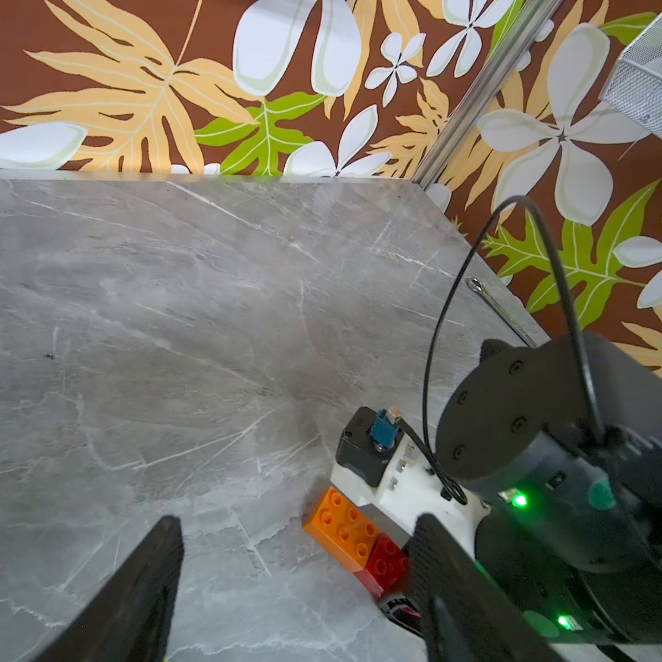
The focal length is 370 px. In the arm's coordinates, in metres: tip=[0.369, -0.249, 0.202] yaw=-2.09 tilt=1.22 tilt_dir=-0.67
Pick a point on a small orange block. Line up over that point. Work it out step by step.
Small orange block: pixel (337, 525)
Where the gripper would land: (180, 617)
Offset right in the image ≈ 0.101 m
Offset up in the image ≈ 0.053 m
Image right, in the arm's axes = (cos(yaw), sin(yaw)) = (cos(-2.09), sin(-2.09)) = (-0.496, -0.868)
Image up, in the arm's axes = (-sin(yaw), cos(yaw)) = (0.868, -0.496)
Move = offset right * image right + offset up * image up = 0.101 * (-0.496, -0.868) + 0.053 * (0.868, -0.496) = (-0.004, -0.114) m
New position = tip + move = (0.369, -0.249) + (-0.004, -0.114) = (0.365, -0.363) m
Length of the move = sqrt((-0.004)^2 + (-0.114)^2) = 0.114 m
Lined up before moving (within 0.02 m)? 0.114 >= 0.02, so no
